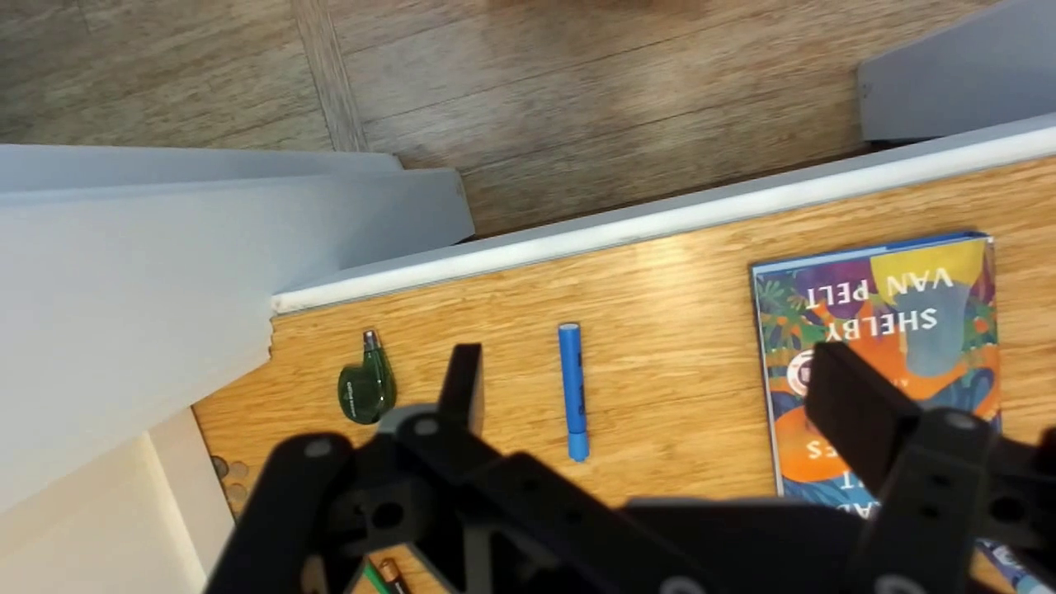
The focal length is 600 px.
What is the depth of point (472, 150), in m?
1.245
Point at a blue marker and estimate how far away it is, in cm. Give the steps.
Position in the image: (572, 392)
Endpoints: (568, 323), (579, 462)
Size in the image = √((579 - 568)² + (462 - 323)²) = 139 px
Actual size ≈ 12.3 cm
Depth = focal length · actual size / size in the image = 600 · 12.3 / 139 = 53.1 cm
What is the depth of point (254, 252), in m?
0.541
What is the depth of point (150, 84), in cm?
131.5
